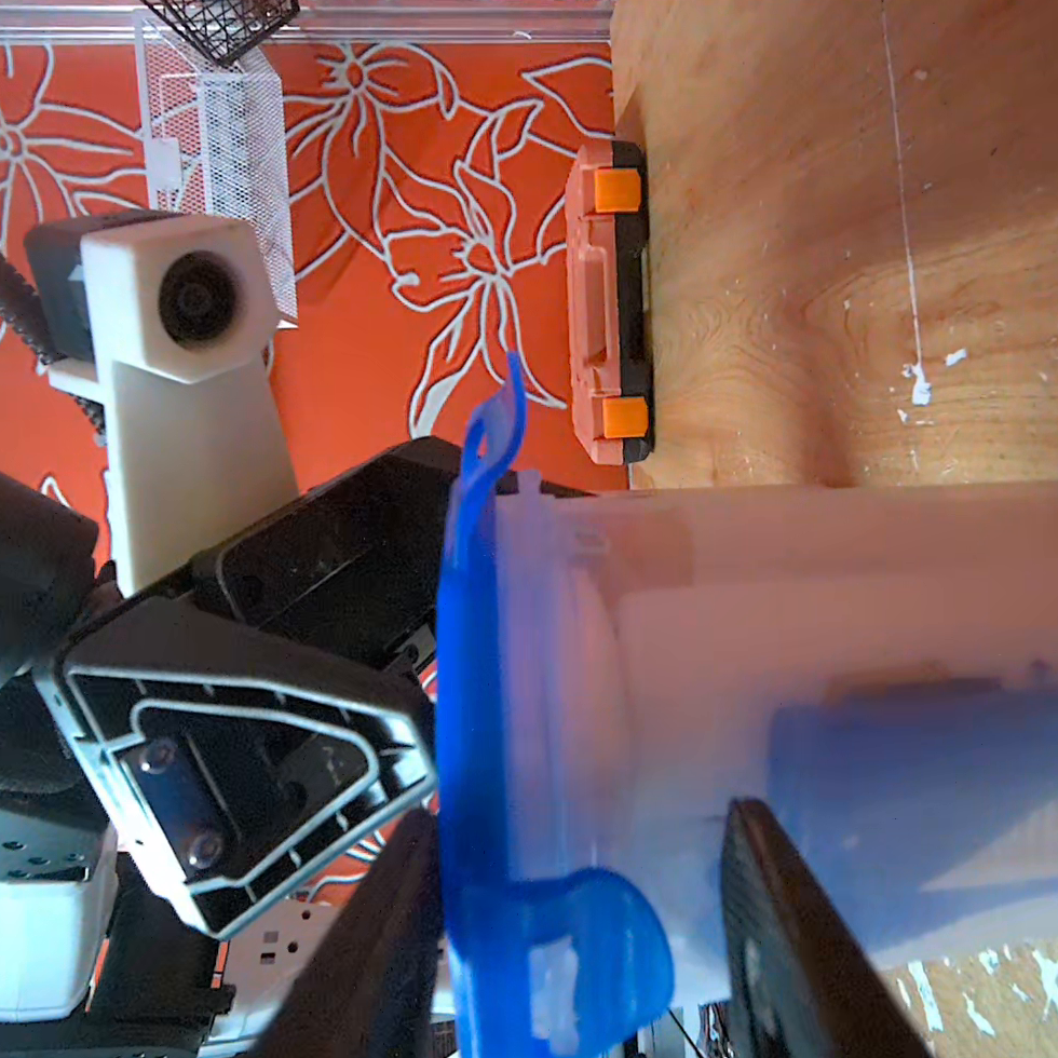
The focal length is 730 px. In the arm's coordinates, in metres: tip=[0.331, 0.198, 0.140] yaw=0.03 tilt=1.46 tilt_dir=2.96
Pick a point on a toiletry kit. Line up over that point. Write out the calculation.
Toiletry kit: pixel (1031, 775)
Going straight down, the gripper lands at: (931, 816)
Offset right in the image ≈ -0.003 m
Offset up in the image ≈ 0.002 m
Image right, in the arm's axes = (cos(yaw), sin(yaw)) = (cos(0.03), sin(0.03)) = (1.000, 0.030)
Image up, in the arm's axes = (-sin(yaw), cos(yaw)) = (-0.030, 1.000)
Move = offset right · image right + offset up · image up = -0.003 · (1.000, 0.030) + 0.002 · (-0.030, 1.000) = (-0.003, 0.002) m
New position = tip + move = (0.331, 0.198) + (-0.003, 0.002) = (0.328, 0.200) m
Length of the move = √((-0.003)² + 0.002²) = 0.004 m
Lined up to begin with (within 0.02 m)? 0.004 < 0.02, so yes
